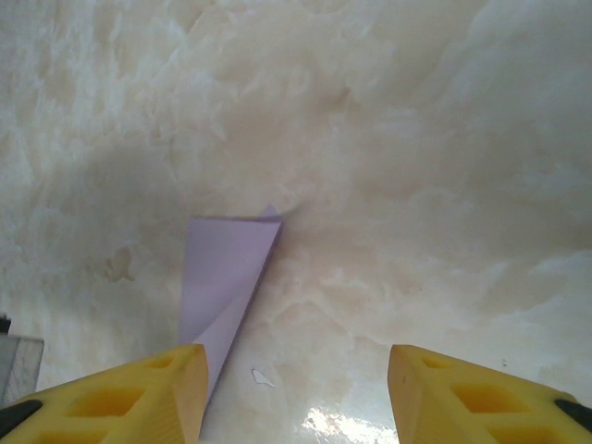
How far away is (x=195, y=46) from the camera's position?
24.7 centimetres

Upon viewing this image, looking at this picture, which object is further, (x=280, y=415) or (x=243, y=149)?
(x=243, y=149)

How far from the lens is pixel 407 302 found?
0.155 meters

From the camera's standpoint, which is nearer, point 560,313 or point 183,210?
point 560,313

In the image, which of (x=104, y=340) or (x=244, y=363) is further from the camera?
(x=104, y=340)

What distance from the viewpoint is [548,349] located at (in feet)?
0.412

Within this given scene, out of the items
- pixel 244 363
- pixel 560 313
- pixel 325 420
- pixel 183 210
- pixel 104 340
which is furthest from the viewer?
pixel 104 340

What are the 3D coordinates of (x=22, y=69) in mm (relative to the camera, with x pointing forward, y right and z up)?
(440, -334, 191)

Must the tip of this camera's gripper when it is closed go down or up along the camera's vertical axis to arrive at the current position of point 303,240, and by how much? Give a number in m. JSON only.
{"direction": "up", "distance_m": 0.028}

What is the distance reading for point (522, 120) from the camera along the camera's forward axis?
133 millimetres

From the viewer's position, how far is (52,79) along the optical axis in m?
0.388

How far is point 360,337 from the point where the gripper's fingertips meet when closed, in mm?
81

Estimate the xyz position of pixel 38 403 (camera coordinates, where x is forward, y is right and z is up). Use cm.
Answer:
(6.3, -4.5, -3.1)

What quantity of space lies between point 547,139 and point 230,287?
0.170m

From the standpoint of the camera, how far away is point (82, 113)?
341 millimetres

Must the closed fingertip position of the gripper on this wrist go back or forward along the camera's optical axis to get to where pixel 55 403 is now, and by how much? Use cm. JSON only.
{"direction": "back", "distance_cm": 3.0}

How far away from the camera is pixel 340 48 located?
0.180m

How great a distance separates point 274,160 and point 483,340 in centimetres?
13.2

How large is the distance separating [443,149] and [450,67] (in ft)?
0.112

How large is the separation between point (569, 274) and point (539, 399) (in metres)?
0.079

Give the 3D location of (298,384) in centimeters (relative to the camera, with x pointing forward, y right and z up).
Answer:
(18.6, 0.1, -8.1)

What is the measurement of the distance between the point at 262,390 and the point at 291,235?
0.087 m

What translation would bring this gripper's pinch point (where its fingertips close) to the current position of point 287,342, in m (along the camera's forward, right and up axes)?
(0.098, -0.005, -0.026)

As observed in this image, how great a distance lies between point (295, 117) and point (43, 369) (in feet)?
1.214

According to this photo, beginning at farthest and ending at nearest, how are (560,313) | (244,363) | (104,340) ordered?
1. (104,340)
2. (244,363)
3. (560,313)

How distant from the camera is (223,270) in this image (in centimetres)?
22.1

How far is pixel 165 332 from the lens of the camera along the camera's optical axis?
25.2 cm
